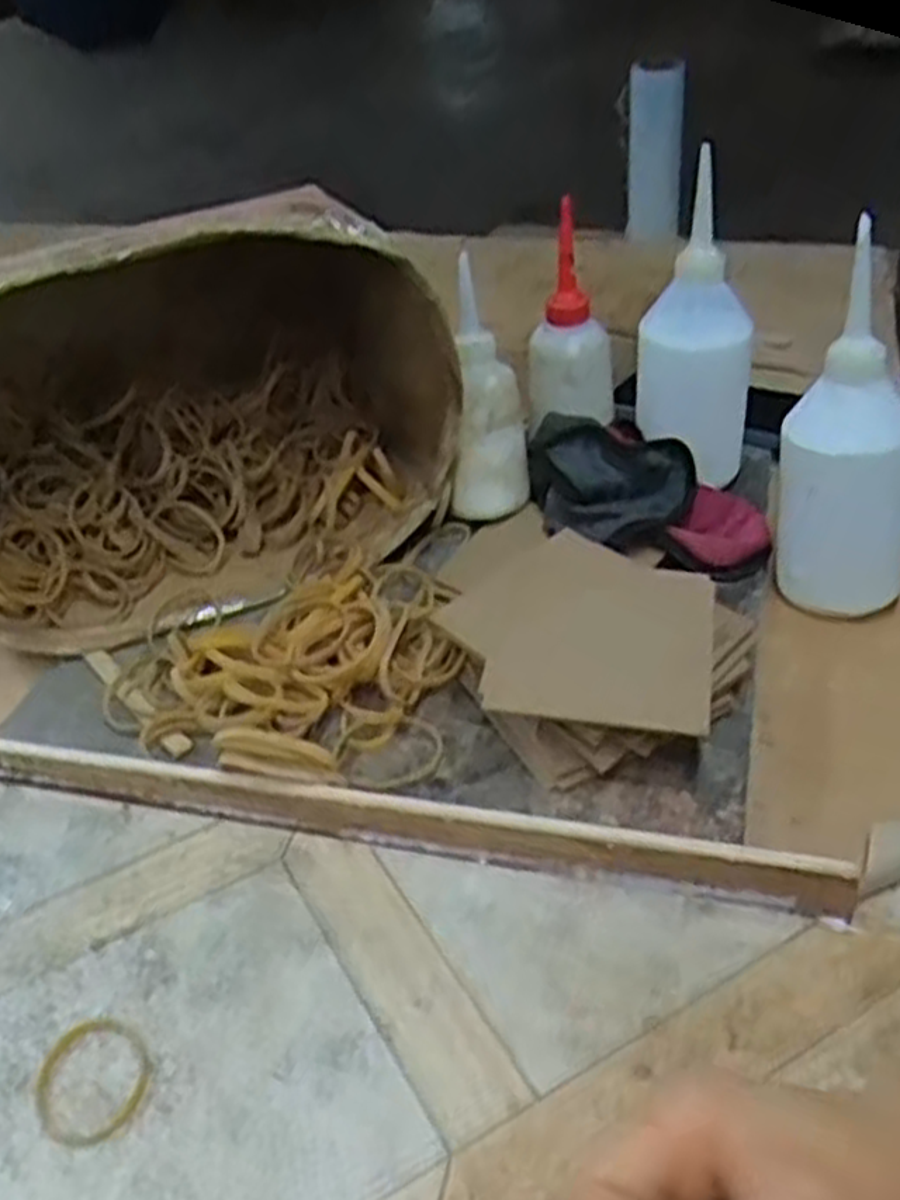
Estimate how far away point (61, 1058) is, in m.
0.413
